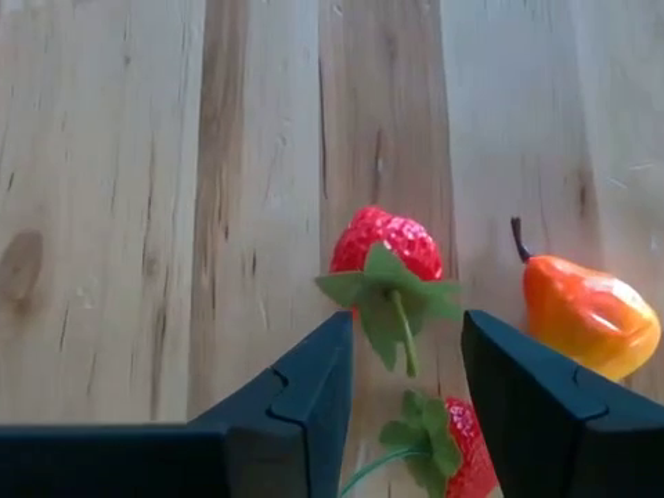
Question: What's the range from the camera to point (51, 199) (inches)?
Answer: 6.7 in.

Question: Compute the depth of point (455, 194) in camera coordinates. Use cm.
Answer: 14.1 cm.

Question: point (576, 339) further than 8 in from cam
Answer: No.

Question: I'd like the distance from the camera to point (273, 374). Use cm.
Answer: 7.2 cm.

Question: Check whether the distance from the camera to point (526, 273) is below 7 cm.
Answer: No.

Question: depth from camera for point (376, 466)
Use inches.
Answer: 5.1 in.

